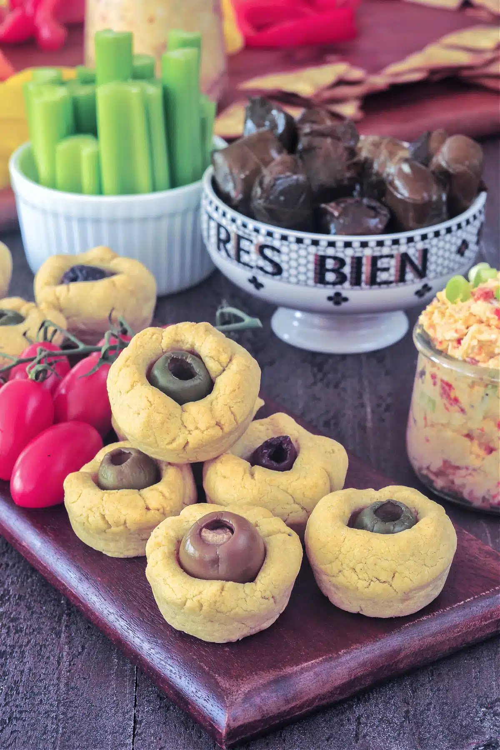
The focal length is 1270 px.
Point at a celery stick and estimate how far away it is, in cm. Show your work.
Location: (182, 114)
Edge pixels: (179, 49), (185, 183)
Apparent size = √((185 - 179)² + (183 - 49)²) = 134 px
True size ≈ 6.1 cm
Distance from the camera = focal length × true size / apparent size = 1270 × 6.1 / 134 = 57.8 cm
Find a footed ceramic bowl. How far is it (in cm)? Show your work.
Location: (339, 273)
Edge pixels: (215, 264), (462, 273)
Apparent size = √((462 - 215)² + (273 - 264)²) = 247 px
True size ≈ 10.3 cm
Distance from the camera = focal length × true size / apparent size = 1270 × 10.3 / 247 = 53.0 cm
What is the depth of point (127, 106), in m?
0.561
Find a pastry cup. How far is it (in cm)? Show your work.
Location: (223, 596)
Edge pixels: (151, 584), (298, 572)
Apparent size = √((298 - 151)² + (584 - 572)²) = 147 px
True size ≈ 4.6 cm
Distance from the camera = focal length × true size / apparent size = 1270 × 4.6 / 147 = 39.7 cm
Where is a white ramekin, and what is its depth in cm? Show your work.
Location: (115, 227)
Edge pixels: (16, 205), (204, 247)
Apparent size = √((204 - 16)² + (247 - 205)²) = 193 px
True size ≈ 8.9 cm
Distance from the camera = focal length × true size / apparent size = 1270 × 8.9 / 193 = 58.6 cm
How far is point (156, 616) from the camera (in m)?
0.414
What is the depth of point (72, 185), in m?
0.584
